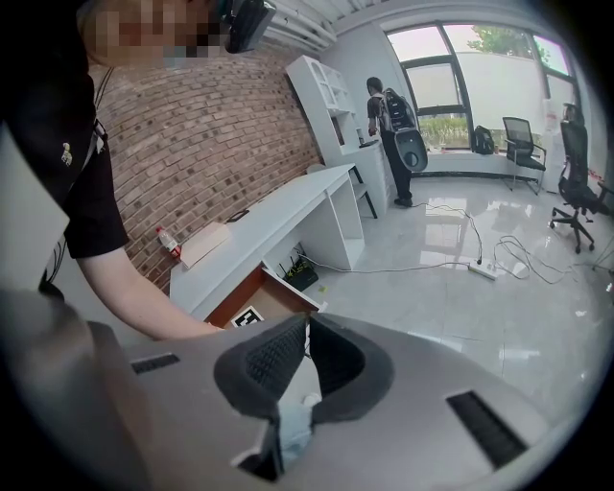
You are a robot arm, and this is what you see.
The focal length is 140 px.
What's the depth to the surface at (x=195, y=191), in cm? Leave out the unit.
74.4
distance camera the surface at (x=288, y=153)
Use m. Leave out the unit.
1.251
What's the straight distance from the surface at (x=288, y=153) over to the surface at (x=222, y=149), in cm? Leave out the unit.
64.3
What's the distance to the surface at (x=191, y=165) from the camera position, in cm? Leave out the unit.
69.3
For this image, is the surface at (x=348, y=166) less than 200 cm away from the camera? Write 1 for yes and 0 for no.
1
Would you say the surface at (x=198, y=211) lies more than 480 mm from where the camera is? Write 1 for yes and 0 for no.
1
